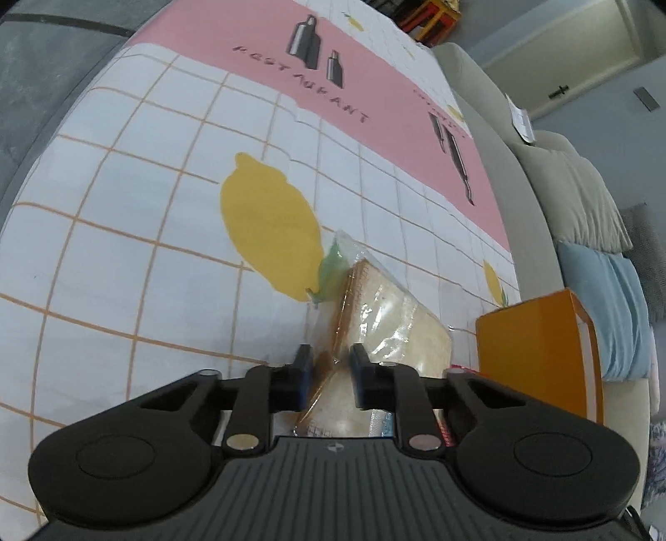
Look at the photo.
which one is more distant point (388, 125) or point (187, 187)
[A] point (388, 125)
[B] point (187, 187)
[A] point (388, 125)
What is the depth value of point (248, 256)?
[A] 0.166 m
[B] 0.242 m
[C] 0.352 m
[A] 0.166 m
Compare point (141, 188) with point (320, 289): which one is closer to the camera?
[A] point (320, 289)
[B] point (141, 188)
[B] point (141, 188)
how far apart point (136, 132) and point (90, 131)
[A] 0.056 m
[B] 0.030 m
[B] 0.030 m
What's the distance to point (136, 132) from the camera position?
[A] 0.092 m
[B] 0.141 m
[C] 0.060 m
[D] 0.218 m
[B] 0.141 m
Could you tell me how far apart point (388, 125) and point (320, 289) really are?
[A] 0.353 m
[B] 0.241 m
[B] 0.241 m
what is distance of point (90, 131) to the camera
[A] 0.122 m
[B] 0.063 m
[A] 0.122 m
